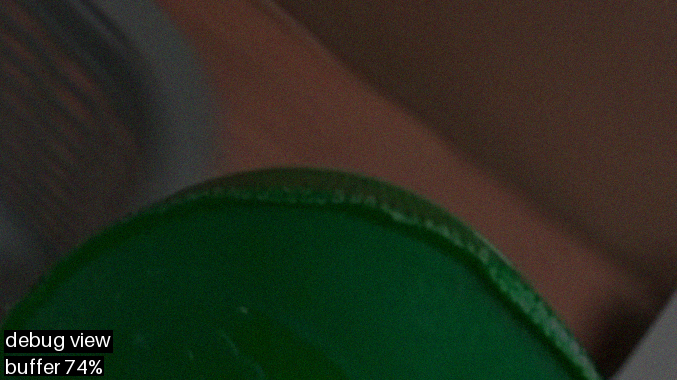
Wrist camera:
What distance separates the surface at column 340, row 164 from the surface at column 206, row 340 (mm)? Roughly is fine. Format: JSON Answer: {"estimate_mm": 533}
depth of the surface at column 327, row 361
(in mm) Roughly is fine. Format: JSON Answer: {"estimate_mm": 63}
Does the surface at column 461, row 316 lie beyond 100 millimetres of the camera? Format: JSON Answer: {"estimate": false}
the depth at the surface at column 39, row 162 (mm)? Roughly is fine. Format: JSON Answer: {"estimate_mm": 371}
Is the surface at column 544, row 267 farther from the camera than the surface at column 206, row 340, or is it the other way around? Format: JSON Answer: {"estimate": "surface at column 544, row 267"}
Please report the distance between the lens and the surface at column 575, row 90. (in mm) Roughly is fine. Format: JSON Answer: {"estimate_mm": 553}
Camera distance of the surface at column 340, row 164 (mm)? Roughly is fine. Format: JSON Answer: {"estimate_mm": 594}
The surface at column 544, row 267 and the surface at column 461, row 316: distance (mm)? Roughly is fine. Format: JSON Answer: {"estimate_mm": 587}
